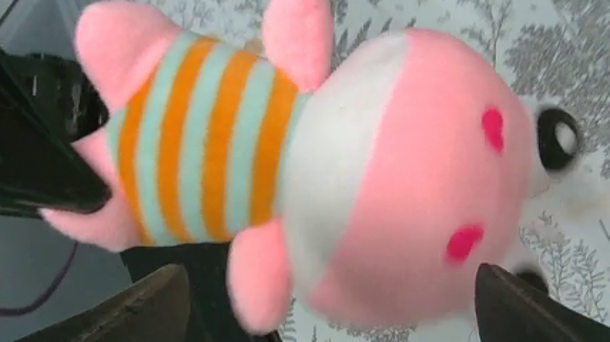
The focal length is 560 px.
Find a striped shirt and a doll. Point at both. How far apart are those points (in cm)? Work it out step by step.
Striped shirt: pixel (198, 141), depth ≈ 20.2 cm
Doll: pixel (362, 184), depth ≈ 17.7 cm
Gap in the image plane ≈ 6.0 cm
Depth gap = 20.2 − 17.7 = 2.5 cm
Total distance = √(gap in the image plane² + depth gap²) = √(6.0² + 2.5²) = 6.5 cm
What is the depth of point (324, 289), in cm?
19.7
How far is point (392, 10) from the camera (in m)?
0.419
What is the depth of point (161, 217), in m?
0.214
